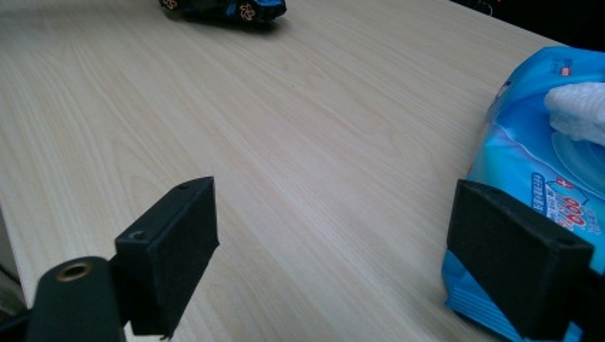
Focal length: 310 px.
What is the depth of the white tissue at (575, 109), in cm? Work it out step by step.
Real size ≈ 2.8 cm
Edge pixels: (575, 84), (575, 138)
Size in pixels = 138 - 84 = 54 px
Depth = focal length · real size / size in pixels = 310 · 2.8 / 54 = 16.1 cm
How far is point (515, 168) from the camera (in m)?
0.154
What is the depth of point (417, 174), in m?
0.224
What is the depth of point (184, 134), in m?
0.233
